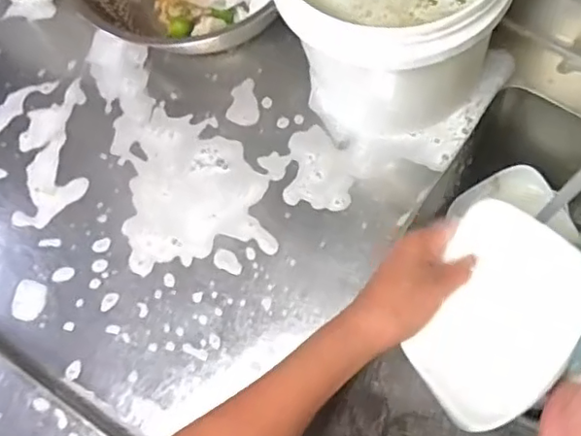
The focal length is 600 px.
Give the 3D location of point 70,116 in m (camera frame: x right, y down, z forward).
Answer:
(-0.240, -0.116, 0.743)

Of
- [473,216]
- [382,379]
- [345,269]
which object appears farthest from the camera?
[382,379]

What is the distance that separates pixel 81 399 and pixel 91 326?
72mm

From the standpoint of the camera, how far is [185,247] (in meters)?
0.664

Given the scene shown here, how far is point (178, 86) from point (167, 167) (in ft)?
0.325

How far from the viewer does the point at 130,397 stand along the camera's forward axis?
63.0cm

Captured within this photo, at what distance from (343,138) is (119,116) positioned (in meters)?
0.255

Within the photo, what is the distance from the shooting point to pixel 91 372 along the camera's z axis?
0.648 m

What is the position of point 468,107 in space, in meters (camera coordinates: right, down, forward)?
(0.200, -0.123, 0.638)

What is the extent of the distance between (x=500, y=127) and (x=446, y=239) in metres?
0.276

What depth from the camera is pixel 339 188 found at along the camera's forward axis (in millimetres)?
647

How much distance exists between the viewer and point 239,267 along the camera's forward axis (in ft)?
2.114

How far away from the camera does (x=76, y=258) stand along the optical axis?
0.685 meters

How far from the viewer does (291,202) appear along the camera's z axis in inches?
25.80

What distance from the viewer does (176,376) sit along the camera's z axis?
62.7 cm

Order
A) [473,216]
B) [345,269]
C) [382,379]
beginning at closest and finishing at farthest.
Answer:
[473,216] < [345,269] < [382,379]

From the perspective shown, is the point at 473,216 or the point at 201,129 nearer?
the point at 473,216

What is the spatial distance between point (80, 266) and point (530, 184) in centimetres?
53.6

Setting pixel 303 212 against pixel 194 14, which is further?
pixel 194 14

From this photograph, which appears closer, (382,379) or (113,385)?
(113,385)

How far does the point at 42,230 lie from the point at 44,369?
147 millimetres

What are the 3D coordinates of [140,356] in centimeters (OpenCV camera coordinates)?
(-14.3, 13.9, 63.9)

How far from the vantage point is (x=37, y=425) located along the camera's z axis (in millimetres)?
607
